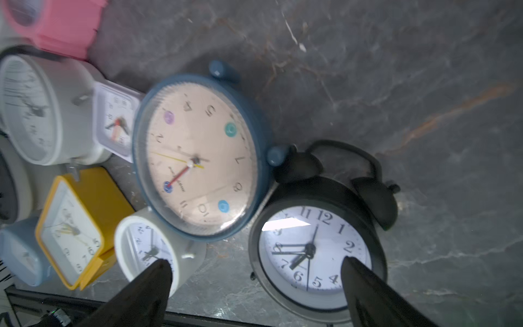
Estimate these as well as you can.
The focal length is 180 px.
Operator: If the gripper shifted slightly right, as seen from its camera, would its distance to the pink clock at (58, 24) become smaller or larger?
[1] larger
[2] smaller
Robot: 1
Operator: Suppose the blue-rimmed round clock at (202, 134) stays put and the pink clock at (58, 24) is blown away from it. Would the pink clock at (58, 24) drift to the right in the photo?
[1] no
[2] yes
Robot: 1
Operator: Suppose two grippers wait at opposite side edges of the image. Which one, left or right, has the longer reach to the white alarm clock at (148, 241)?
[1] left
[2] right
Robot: 2
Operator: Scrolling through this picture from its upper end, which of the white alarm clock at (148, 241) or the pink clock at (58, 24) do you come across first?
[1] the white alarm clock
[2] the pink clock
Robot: 2
